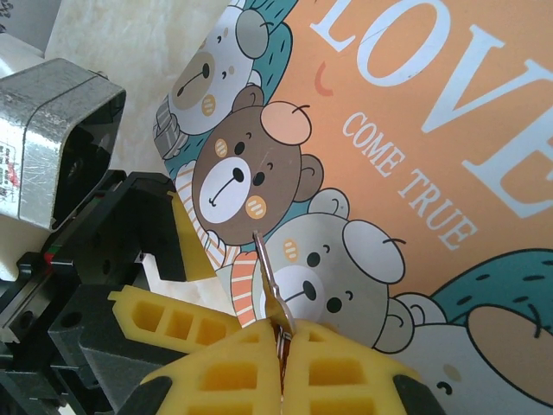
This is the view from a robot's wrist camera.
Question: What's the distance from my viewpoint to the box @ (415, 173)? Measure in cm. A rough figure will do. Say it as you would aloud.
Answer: eight centimetres

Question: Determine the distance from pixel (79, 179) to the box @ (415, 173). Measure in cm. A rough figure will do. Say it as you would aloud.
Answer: ten centimetres

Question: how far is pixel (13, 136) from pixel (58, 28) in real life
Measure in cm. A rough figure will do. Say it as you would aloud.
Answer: fifty-one centimetres

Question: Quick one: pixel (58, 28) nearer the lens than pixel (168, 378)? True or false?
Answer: false

